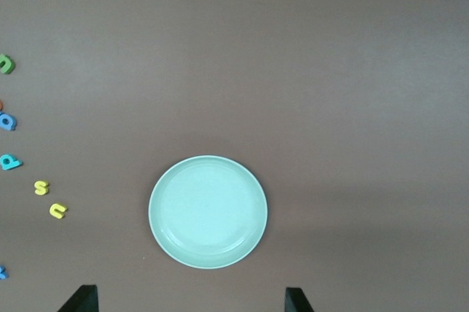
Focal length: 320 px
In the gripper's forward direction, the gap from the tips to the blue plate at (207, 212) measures 39 centimeters.
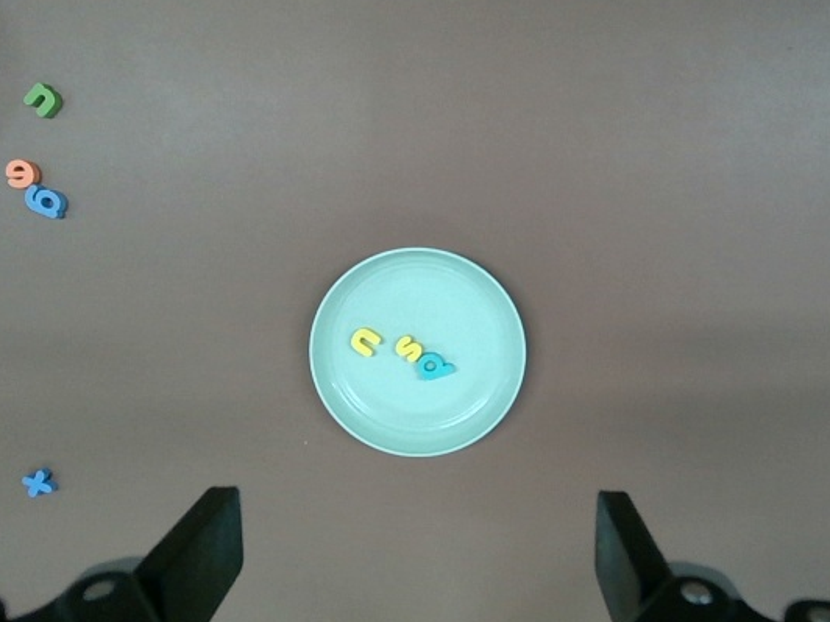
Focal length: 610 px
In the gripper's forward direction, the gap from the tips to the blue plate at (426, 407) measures 41 centimeters.
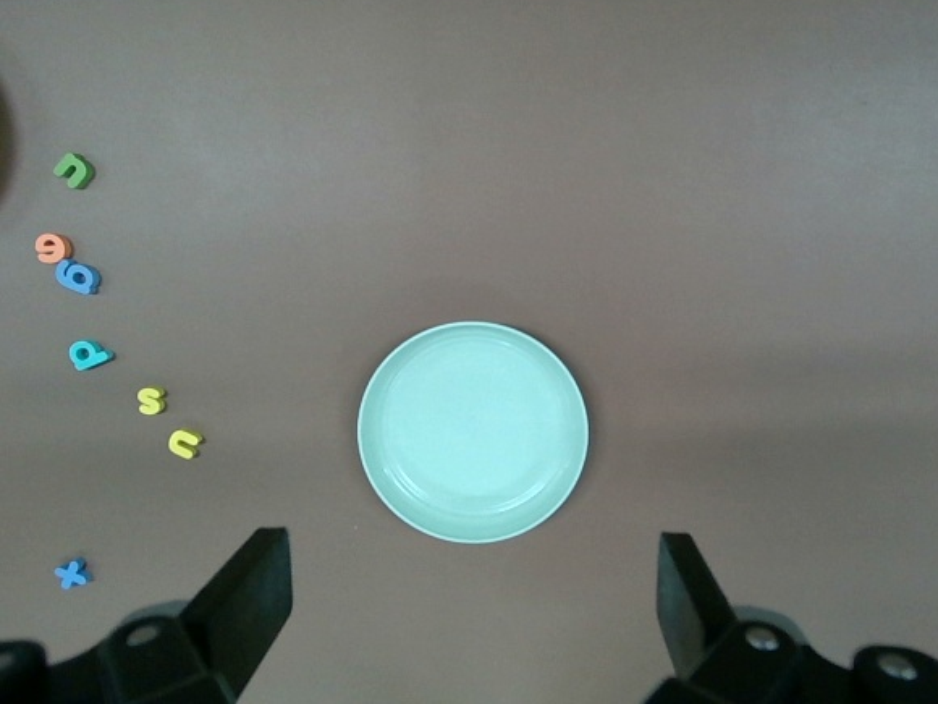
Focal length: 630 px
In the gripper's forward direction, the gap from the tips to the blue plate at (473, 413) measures 39 centimeters.
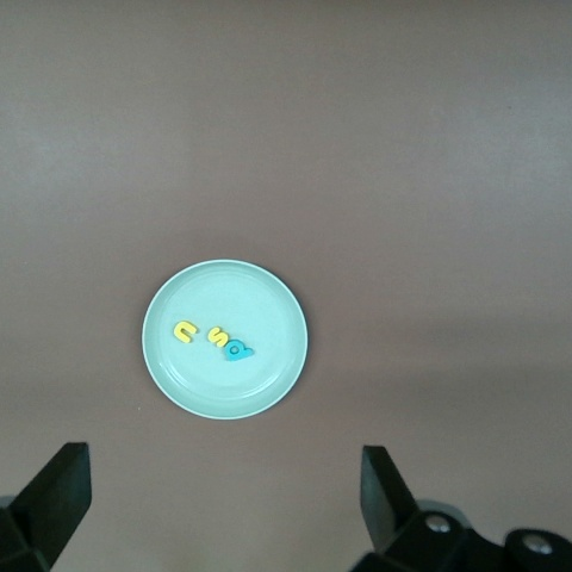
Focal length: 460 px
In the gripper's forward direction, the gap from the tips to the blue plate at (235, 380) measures 41 centimeters.
